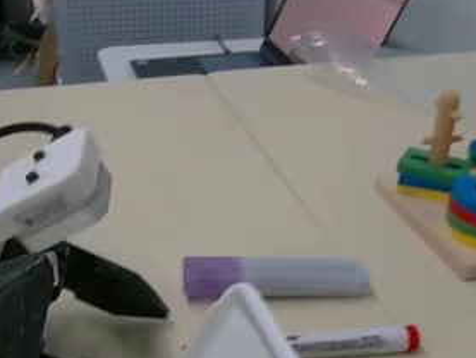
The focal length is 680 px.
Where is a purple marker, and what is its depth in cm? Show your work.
Location: (207, 276)
Endpoints: (184, 278), (368, 278)
Size in the image = 368 - 184 = 184 px
Actual size: about 11.4 cm
Distance = focal length * actual size / size in the image = 680 * 11.4 / 184 = 42.1 cm
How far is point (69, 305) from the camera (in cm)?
39.9
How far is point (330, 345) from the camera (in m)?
0.367
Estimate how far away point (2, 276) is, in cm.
8.6
